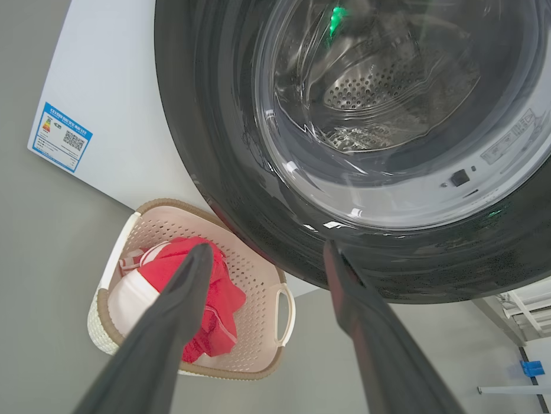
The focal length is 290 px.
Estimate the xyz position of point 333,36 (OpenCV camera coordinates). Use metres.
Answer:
(0.059, -0.175, 0.291)

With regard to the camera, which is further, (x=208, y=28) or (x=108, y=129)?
(x=108, y=129)

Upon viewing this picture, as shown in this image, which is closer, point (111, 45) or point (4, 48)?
point (111, 45)

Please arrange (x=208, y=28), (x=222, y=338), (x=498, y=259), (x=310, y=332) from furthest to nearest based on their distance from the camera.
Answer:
(x=310, y=332), (x=222, y=338), (x=498, y=259), (x=208, y=28)

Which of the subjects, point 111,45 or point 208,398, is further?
point 208,398

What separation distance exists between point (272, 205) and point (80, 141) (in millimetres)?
275

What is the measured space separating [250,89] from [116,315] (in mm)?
294

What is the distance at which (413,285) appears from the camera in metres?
0.365

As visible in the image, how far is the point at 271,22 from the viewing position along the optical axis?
263mm

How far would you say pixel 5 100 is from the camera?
0.407 metres

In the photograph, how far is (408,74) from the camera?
0.314 meters

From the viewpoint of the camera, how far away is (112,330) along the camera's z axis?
0.294 meters

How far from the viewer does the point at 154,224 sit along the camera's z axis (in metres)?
0.421

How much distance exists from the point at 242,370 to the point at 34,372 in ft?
0.805

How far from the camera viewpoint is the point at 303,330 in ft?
2.165

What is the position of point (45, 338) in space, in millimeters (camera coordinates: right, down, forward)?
(-273, 155, 339)

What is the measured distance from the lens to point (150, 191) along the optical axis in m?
0.453

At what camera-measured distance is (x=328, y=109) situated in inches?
13.79

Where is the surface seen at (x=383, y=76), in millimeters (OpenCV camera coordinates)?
(120, -145, 318)

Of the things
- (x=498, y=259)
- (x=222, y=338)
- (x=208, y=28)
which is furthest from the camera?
(x=222, y=338)

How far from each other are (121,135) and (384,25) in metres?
0.335

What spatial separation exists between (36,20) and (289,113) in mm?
509

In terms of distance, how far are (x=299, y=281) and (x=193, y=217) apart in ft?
0.915
